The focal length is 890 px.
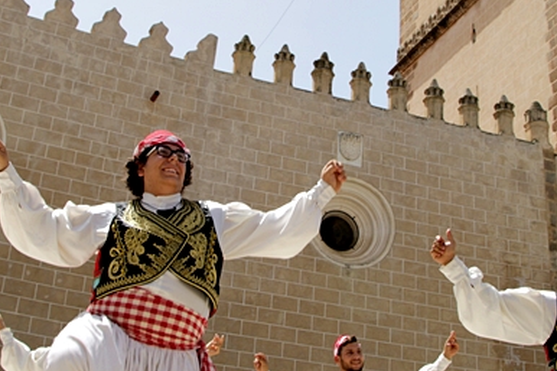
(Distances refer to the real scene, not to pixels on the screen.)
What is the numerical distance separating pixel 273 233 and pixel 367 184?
30.2 feet

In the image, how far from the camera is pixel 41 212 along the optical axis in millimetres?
3704

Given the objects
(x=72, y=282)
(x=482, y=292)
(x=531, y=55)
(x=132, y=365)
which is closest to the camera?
(x=132, y=365)

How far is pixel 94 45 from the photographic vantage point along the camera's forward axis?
12.5m

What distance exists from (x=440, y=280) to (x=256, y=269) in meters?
2.87

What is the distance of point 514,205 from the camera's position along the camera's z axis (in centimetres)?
1389

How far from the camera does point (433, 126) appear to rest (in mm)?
13987

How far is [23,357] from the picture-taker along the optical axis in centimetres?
588

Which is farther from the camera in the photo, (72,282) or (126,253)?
(72,282)

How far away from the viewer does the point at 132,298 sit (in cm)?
358

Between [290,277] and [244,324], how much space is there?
3.16 feet

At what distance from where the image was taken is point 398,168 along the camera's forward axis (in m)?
13.4

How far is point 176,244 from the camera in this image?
12.1 ft

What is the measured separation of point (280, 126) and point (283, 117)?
0.15 metres

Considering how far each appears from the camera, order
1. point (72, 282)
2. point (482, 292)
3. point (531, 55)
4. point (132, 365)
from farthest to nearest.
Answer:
point (531, 55)
point (72, 282)
point (482, 292)
point (132, 365)

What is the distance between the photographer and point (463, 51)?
1812 cm

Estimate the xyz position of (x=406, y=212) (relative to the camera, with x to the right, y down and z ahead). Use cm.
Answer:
(191, 41, 1322)

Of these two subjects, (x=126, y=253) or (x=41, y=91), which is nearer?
(x=126, y=253)

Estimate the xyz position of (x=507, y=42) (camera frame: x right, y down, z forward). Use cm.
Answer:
(439, -274, 1677)

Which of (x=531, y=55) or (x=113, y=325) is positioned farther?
(x=531, y=55)

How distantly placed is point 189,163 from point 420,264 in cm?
923

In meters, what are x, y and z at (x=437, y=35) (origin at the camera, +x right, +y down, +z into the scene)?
(3.49, -3.28, 19.17)

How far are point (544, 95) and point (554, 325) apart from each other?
11351 mm
